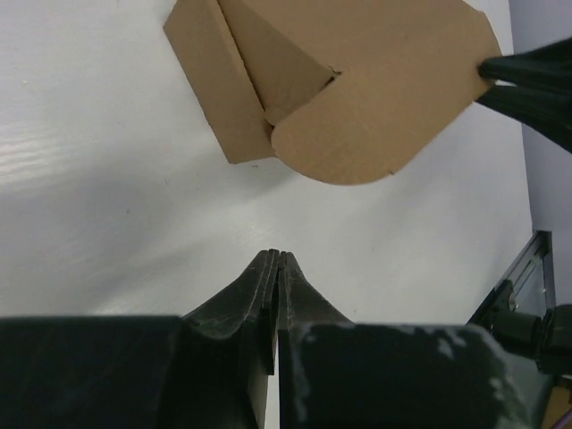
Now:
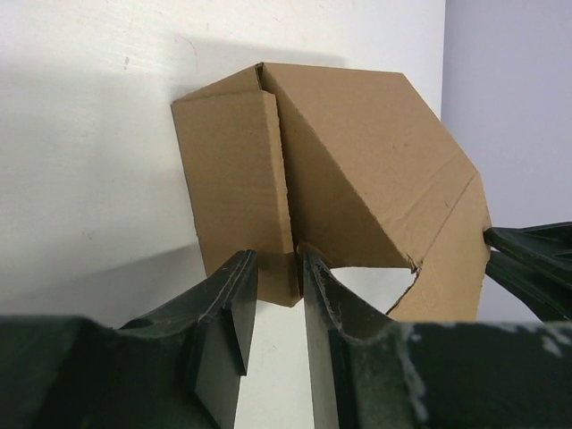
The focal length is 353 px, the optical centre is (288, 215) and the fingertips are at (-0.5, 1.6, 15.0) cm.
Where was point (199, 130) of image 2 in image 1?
[182, 38]
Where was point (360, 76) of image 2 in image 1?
out of view
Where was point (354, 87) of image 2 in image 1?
out of view
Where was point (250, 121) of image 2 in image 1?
[203, 15]
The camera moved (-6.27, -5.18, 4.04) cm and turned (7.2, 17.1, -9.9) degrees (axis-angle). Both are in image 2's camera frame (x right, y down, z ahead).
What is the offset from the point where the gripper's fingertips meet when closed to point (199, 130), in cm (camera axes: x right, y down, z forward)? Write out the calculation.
Same point in image 1: (182, 38)
Lens distortion: small
Without the rotation = (182, 38) rotated by (-7.2, -17.1, 9.9) degrees = (96, 46)
Parallax in x = 96 - 199 = -103 px
Pixels from centre = 96 - 288 = -192 px
Depth = (focal length * move right - pixels from centre * move ahead) / parallax = (353 * (-6.27) - (-192) * 4.04) / (-103) = (-2213.31 - (-775.68)) / (-103) = -1437.63 / (-103) = 14.0 cm
Right of the camera = (x - centre x) * depth / focal length = (199 - 288) * 14.0 / 353 = -3.5 cm
Down from the camera = (y - centre y) * depth / focal length = (130 - 215) * 14.0 / 353 = -3.4 cm
Offset = (right, down, depth) - fingertips = (-3.5, -3.4, 14.0) - (-0.5, 1.6, 15.0) = (-3.0, -5.0, -1.0) cm
Is that point where the fingertips would close? no
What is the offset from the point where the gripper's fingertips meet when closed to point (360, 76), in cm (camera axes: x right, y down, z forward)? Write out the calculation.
Same point in image 1: out of view, so can't triangulate
Estimated depth ≈ 19.9 cm
Right of the camera = (x - centre x) * depth / focal length = (360 - 288) * 19.9 / 353 = 4.1 cm
Down from the camera = (y - centre y) * depth / focal length = (76 - 215) * 19.9 / 353 = -7.8 cm
Offset = (right, down, depth) - fingertips = (4.1, -7.8, 19.9) - (-0.5, 1.6, 15.0) = (4.6, -9.4, 4.9) cm
Is that point where the fingertips would close? no
